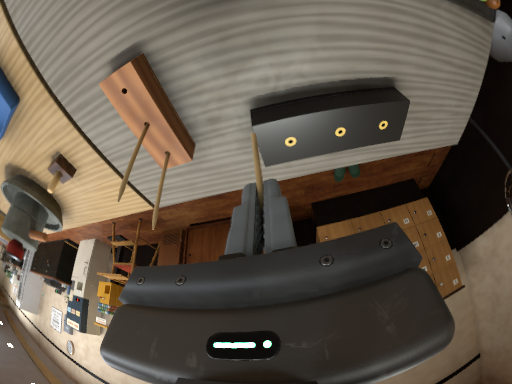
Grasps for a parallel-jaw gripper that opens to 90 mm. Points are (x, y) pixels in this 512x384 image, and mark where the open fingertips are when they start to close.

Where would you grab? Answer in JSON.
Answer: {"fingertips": [[117, 174], [135, 166]]}

